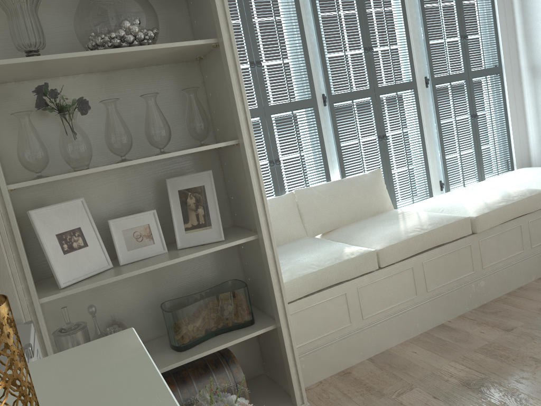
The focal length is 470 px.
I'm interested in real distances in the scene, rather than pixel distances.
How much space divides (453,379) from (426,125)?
2.21 metres

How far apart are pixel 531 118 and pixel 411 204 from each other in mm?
1637

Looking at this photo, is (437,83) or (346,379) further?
(437,83)

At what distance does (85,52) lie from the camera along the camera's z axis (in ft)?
5.45

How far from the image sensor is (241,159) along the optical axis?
202 centimetres

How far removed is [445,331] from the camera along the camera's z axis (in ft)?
9.48

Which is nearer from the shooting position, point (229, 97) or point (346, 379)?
point (229, 97)

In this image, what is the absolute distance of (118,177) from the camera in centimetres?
205

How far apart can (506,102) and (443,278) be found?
2.13 meters

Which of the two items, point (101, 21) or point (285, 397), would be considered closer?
point (101, 21)

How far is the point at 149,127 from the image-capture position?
1.92 m

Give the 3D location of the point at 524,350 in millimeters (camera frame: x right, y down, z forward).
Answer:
(1358, 790, 2507)

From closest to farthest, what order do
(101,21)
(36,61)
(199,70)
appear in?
(36,61) < (101,21) < (199,70)

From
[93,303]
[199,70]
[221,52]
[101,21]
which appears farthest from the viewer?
[199,70]

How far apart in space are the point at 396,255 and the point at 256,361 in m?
1.05

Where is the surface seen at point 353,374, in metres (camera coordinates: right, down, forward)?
(0.46, 0.96, 2.62)

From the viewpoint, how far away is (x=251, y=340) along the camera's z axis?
237cm

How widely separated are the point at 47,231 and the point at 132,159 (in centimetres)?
50

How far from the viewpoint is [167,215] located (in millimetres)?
2153

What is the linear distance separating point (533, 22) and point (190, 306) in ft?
12.9

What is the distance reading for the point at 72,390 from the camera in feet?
1.51

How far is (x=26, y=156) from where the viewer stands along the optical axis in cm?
172

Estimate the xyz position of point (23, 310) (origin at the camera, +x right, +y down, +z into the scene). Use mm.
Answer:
(-828, 360, 1571)
